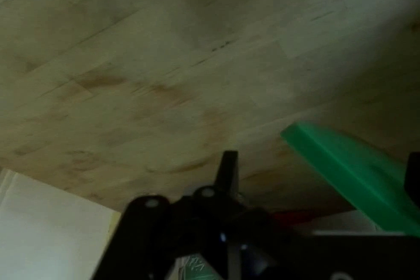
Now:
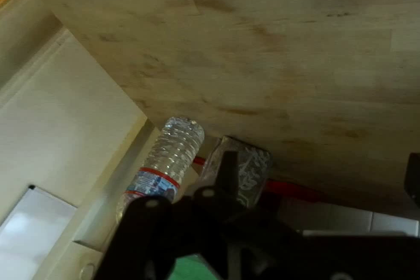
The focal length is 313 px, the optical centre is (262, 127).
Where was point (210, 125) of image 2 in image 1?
[170, 190]
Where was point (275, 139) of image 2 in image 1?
[237, 179]
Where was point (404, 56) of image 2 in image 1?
[304, 59]
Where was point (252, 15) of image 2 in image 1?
[144, 77]
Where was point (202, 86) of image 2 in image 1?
[140, 159]
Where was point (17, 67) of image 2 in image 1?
out of view
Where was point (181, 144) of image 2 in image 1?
hidden
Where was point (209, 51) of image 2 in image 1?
[125, 124]
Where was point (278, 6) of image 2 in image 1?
[161, 60]
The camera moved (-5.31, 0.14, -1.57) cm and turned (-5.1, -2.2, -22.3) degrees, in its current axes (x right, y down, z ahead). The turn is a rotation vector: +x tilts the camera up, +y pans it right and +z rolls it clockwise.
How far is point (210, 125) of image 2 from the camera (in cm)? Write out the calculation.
Same point in image 1: (170, 190)
Lens distortion: small
Corrected for the turn = (170, 190) rotated by (5.1, 2.2, 22.3) degrees = (172, 125)
Shift in x = 172 − 210 = -38 px
Pixels from centre = 172 − 262 = -90 px
Depth = (focal length × move right − pixels from centre × move ahead) ÷ shift = (313 × (-5.31) − (-90) × (-1.57)) ÷ (-38) = (-1662.03 − 141.3) ÷ (-38) = -1803.33 ÷ (-38) = 47.5 cm
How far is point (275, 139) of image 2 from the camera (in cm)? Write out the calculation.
Same point in image 1: (237, 179)
Lens distortion: small
Corrected for the turn = (237, 179) rotated by (5.1, 2.2, 22.3) degrees = (237, 140)
Shift in x = 237 − 275 = -38 px
Pixels from centre = 237 − 262 = -25 px
Depth = (focal length × move right − pixels from centre × move ahead) ÷ shift = (313 × (-5.31) − (-25) × (-1.57)) ÷ (-38) = (-1662.03 − 39.25) ÷ (-38) = -1701.28 ÷ (-38) = 44.8 cm
